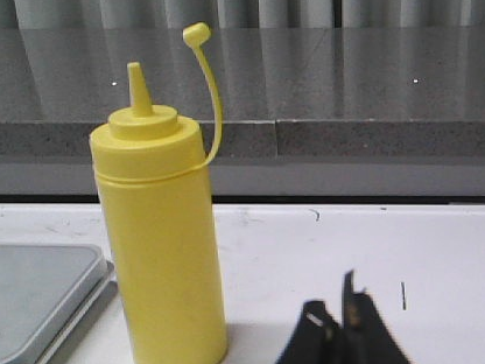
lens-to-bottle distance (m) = 0.312
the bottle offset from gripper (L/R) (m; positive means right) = -0.102
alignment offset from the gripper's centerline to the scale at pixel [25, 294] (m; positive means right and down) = -0.218, 0.144
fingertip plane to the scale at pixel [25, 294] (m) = 0.254
